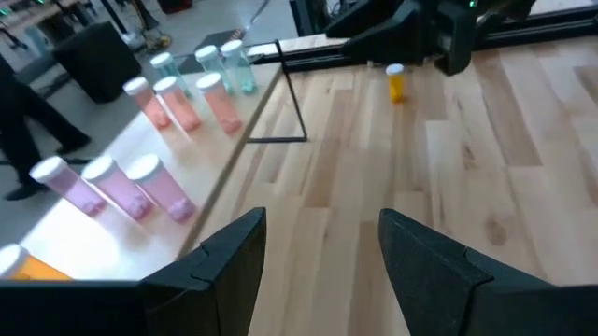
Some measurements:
After a 10cm push forward along its pointing axis, is the end effector still shy of the orange medicine bottle at (21, 266)? Answer: nope
The white cap at (52, 166) — how far ahead of the fingertips along the approach axis? Report lengths in centimeters. Reply in plain English. Answer: Ignoring sideways offset, the white cap at (52, 166) is ahead of the fingertips along the gripper's axis by 15.0cm.
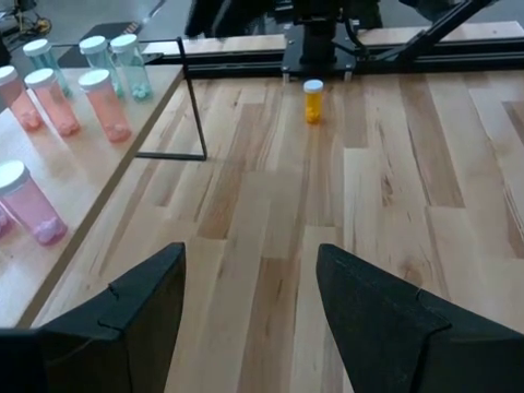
After a 20cm push forward along its pointing axis, is the end effector still shy of the white cap at (9, 175)? Answer: nope
